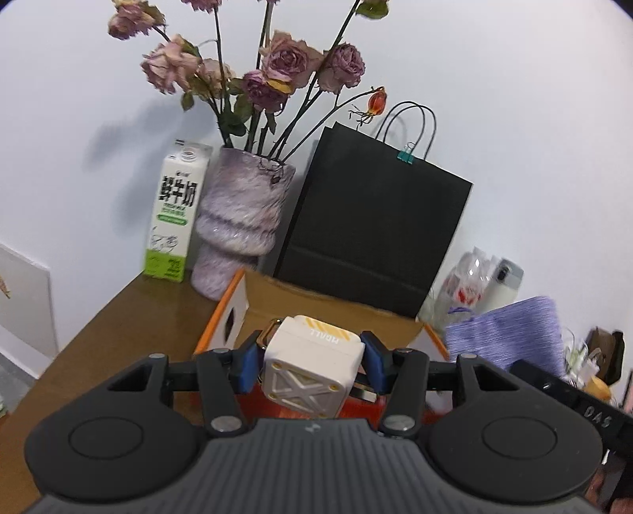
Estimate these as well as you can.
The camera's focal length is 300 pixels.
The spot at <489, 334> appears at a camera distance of 0.20 m.
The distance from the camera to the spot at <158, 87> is 0.27 m.
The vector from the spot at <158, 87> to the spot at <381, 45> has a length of 0.42 m.
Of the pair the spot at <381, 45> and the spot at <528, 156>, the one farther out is the spot at <528, 156>.
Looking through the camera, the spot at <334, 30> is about 0.43 m away.
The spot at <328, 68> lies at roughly 0.31 m from the camera.
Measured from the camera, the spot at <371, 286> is 0.48 m away.
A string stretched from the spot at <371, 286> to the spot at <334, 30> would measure 0.49 m.
